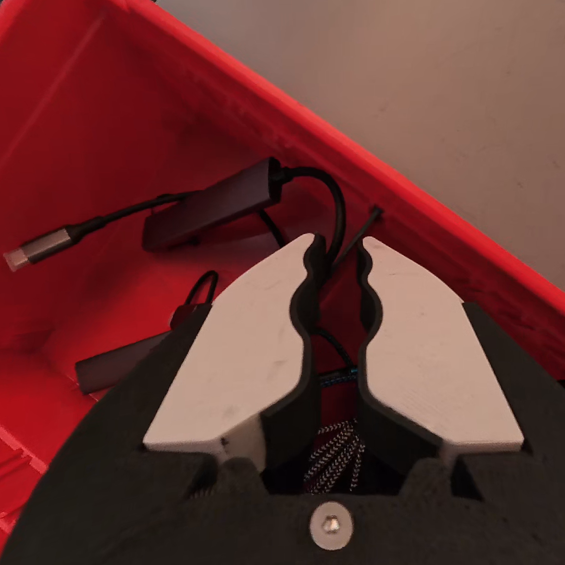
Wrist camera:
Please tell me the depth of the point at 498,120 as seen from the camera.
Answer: Looks like 18.9 centimeters.
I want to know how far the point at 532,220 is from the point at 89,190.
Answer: 24.1 centimeters
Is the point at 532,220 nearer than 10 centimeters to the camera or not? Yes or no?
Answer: no
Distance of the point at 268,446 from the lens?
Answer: Roughly 7.2 centimeters from the viewpoint.
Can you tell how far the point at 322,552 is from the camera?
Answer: The point at 322,552 sits about 4.9 centimeters away.
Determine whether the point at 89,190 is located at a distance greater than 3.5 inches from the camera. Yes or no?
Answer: yes
